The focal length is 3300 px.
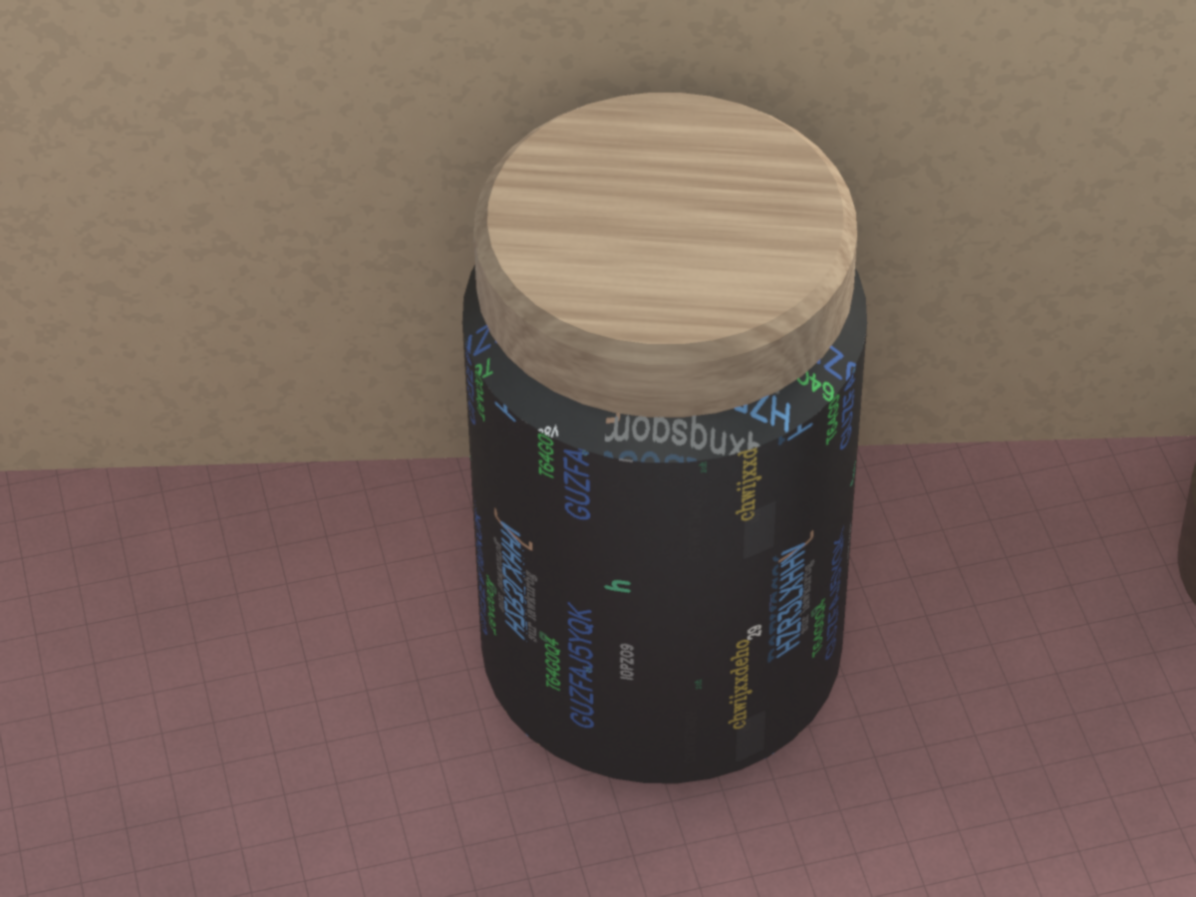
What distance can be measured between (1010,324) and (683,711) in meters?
0.10

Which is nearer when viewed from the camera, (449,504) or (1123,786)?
(1123,786)

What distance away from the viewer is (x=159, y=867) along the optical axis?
52.7 cm

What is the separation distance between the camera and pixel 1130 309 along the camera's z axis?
0.56 metres

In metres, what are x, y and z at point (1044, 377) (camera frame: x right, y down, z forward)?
(0.077, -0.012, 0.572)

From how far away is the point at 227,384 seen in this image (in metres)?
0.57

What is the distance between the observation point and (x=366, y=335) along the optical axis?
1.834 feet

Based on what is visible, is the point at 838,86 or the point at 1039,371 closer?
the point at 838,86

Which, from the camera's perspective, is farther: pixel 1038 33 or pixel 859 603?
pixel 859 603

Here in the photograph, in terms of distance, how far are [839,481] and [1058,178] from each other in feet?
0.24

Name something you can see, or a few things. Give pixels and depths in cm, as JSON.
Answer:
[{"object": "jar", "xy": [663, 433], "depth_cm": 47.0}]

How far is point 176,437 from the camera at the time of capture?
1.893 ft

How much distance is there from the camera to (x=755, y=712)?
521mm

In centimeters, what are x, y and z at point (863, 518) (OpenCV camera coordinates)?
(4.6, 1.2, 57.3)

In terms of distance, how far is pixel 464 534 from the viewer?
57.2 centimetres

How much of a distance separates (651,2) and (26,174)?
10.5cm

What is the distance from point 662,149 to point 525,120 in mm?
45

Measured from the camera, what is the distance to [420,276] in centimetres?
54.9
